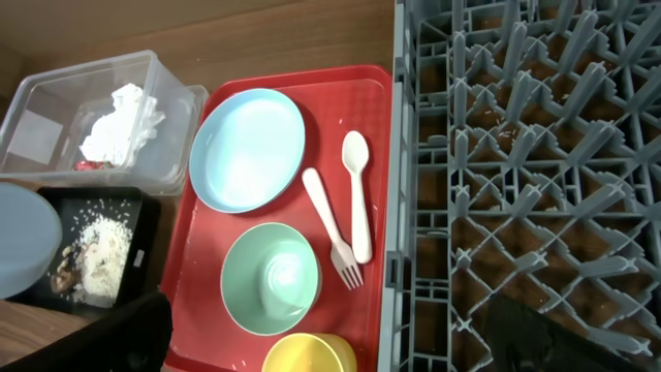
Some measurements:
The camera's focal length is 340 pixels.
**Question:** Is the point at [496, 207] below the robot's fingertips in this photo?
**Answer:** No.

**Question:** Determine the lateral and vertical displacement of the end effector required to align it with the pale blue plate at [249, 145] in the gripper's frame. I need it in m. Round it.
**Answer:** You'd move 0.11 meters to the left and 0.08 meters down.

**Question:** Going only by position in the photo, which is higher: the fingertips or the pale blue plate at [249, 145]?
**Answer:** In the photo, the pale blue plate at [249, 145] appears higher than the fingertips.

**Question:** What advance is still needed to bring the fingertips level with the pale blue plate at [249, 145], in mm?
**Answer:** I'd say 388 millimeters.

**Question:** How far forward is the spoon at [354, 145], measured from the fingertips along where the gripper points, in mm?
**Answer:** Approx. 326 millimeters.

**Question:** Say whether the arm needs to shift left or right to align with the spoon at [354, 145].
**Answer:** Right, I think.

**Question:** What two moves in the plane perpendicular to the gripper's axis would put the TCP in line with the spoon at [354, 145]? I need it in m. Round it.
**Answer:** The alignment correction needed for the spoon at [354, 145] in the end effector's frame is 0.03 meters to the right and 0.06 meters down.

